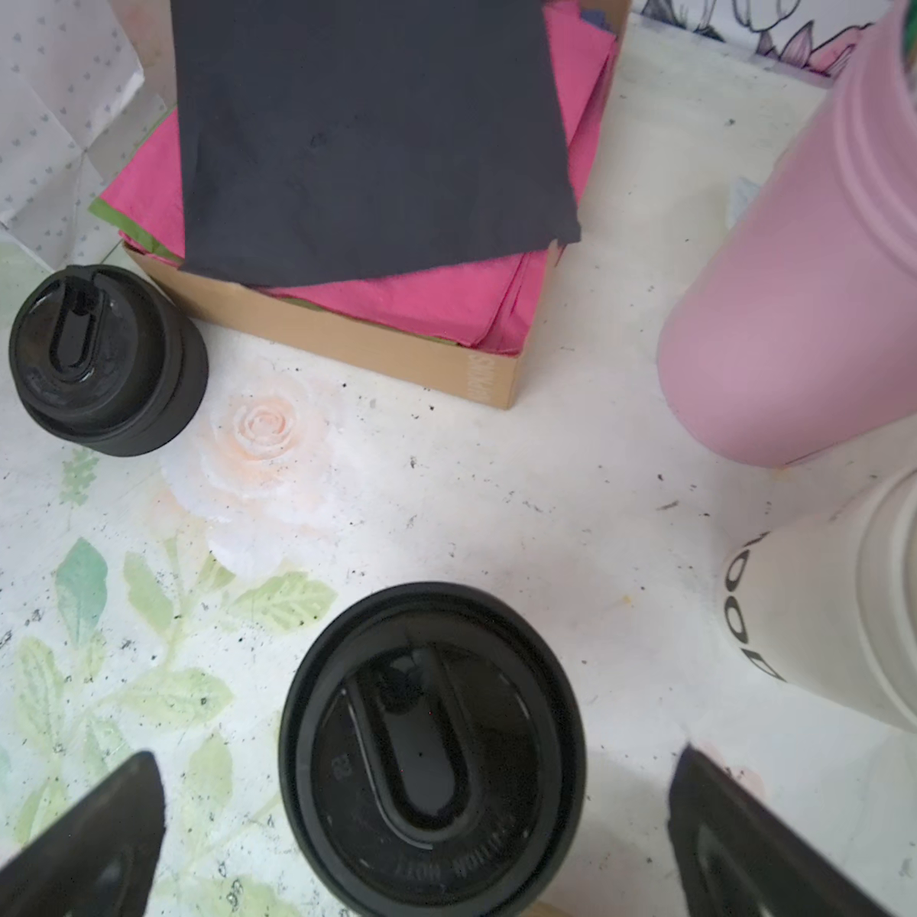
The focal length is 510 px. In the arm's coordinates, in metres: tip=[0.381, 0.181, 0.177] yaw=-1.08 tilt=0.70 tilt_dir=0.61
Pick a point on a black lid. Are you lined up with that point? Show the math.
Black lid: pixel (432, 727)
Going straight down, the gripper lands at: (434, 723)
Gap right in the image ≈ -0.001 m
Gap up in the image ≈ 0.000 m
Image right, in the arm's axes = (cos(yaw), sin(yaw)) = (cos(-1.08), sin(-1.08)) = (0.471, -0.882)
Image up, in the arm's axes = (-sin(yaw), cos(yaw)) = (0.882, 0.471)
Move = gap right × image right + gap up × image up = -0.001 × (0.471, -0.882) + 0.000 × (0.882, 0.471) = (0.000, 0.001) m
New position = tip + move = (0.381, 0.181) + (0.000, 0.001) = (0.381, 0.182) m
Length of the move = √(0.000² + 0.001²) = 0.001 m
Lined up (within 0.02 m)? 0.001 < 0.02, so yes
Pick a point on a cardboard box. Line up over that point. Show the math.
Cardboard box: pixel (437, 364)
Going straight down, the gripper lands at: (434, 723)
Gap right in the image ≈ -0.004 m
Gap up in the image ≈ 0.136 m
Image right, in the arm's axes = (cos(yaw), sin(yaw)) = (cos(-1.08), sin(-1.08)) = (0.471, -0.882)
Image up, in the arm's axes = (-sin(yaw), cos(yaw)) = (0.882, 0.471)
Move = gap right × image right + gap up × image up = -0.004 × (0.471, -0.882) + 0.136 × (0.882, 0.471) = (0.118, 0.068) m
New position = tip + move = (0.381, 0.181) + (0.118, 0.068) = (0.499, 0.249) m
Length of the move = √(0.118² + 0.068²) = 0.136 m
Already lined up (within 0.02 m)? 0.136 ≥ 0.02, so no
